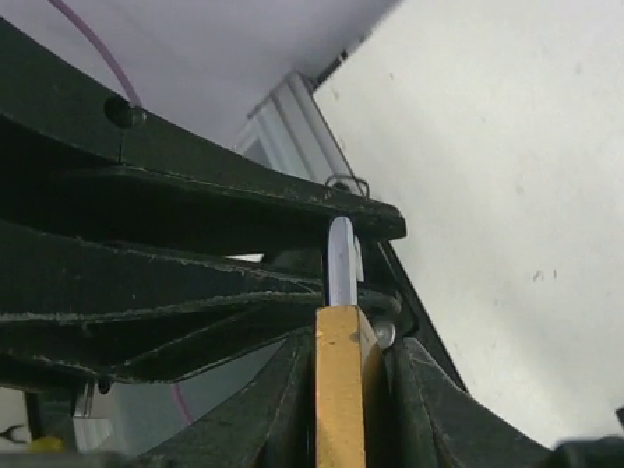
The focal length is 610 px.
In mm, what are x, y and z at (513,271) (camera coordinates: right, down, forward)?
(180, 34, 526)

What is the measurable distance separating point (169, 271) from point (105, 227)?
0.075 ft

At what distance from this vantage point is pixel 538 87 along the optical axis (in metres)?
0.553

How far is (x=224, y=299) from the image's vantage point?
142 millimetres

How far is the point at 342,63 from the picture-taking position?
735mm

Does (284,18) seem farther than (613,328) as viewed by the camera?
Yes

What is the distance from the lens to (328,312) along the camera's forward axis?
123mm

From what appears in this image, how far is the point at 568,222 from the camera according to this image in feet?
1.649

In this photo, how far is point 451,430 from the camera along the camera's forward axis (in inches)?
3.20

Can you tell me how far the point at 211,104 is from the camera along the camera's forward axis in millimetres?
787

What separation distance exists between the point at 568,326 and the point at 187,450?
1.536ft

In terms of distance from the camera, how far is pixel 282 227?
158 millimetres

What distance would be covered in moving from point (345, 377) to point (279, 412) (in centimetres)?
2.3

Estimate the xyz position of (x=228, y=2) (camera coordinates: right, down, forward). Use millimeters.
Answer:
(-89, -252, 684)

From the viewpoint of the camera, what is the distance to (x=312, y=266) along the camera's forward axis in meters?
0.163

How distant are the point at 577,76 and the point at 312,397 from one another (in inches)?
20.02

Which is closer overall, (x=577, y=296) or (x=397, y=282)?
(x=577, y=296)

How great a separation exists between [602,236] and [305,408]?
1.454 feet

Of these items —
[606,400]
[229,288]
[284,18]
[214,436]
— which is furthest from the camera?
[284,18]

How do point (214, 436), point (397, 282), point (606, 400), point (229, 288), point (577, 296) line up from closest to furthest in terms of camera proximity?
point (214, 436), point (229, 288), point (606, 400), point (577, 296), point (397, 282)

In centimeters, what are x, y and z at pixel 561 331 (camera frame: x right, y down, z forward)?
(20.8, 8.1, 48.4)

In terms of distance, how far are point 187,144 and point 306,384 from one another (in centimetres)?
6.7
